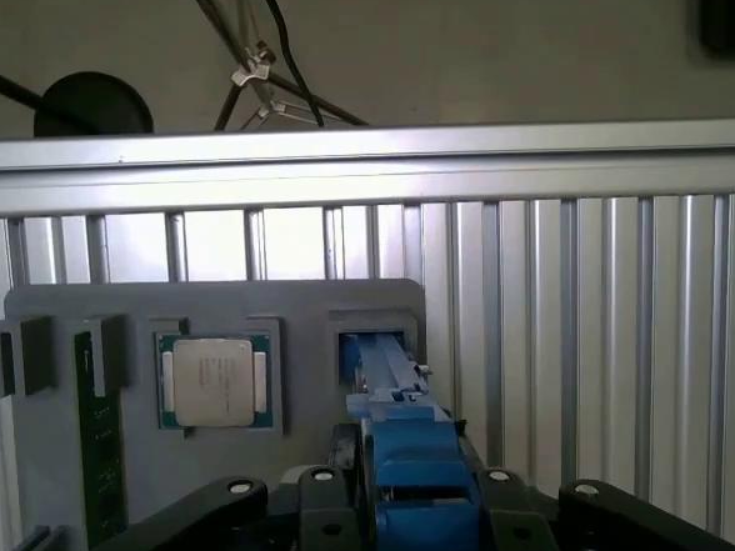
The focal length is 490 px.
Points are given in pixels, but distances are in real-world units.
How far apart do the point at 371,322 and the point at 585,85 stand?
1062 mm

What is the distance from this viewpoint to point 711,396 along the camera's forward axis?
10.19 inches

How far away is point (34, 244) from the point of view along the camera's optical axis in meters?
0.242

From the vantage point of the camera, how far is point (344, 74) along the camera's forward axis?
3.420ft

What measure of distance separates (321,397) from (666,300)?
186 mm

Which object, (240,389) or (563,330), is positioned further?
(563,330)

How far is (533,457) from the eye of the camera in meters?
0.257

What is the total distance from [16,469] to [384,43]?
39.98 inches

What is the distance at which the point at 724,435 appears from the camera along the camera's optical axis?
260mm

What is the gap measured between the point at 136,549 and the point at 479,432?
0.204m

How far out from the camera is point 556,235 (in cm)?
25.2

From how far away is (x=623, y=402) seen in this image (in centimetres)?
25.7

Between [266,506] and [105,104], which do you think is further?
[105,104]

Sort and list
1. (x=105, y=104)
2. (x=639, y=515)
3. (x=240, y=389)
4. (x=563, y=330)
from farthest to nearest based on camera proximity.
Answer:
(x=105, y=104), (x=563, y=330), (x=240, y=389), (x=639, y=515)

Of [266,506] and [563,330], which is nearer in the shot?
[266,506]

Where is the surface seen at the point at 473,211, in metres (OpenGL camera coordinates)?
(0.054, 0.032, -0.250)

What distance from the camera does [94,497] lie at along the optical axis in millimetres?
223

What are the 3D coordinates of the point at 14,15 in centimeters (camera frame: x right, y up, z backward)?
(-73.9, 54.3, -102.0)

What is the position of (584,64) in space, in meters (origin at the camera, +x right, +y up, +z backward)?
(0.467, 0.455, -1.064)

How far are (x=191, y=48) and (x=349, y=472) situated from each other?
3.681 ft

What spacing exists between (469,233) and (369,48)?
3.005ft

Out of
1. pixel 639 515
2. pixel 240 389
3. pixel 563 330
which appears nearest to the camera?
pixel 639 515

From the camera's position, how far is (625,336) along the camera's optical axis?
0.839ft
